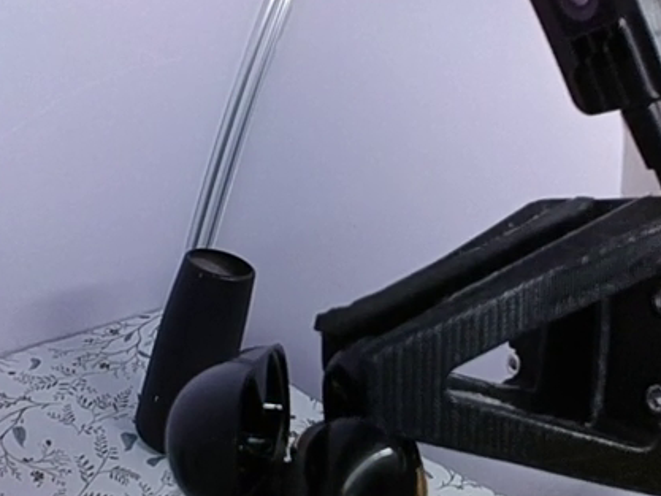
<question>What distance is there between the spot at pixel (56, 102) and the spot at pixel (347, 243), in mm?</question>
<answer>425 millimetres</answer>
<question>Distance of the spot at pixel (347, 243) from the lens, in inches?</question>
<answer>29.7 inches</answer>
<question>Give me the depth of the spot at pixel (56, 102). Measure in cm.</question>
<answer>51.9 centimetres</answer>
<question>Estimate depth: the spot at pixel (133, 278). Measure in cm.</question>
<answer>75.4 centimetres</answer>
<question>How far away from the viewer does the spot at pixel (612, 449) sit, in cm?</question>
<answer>9.2 centimetres</answer>
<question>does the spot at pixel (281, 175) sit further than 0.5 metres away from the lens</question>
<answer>yes</answer>
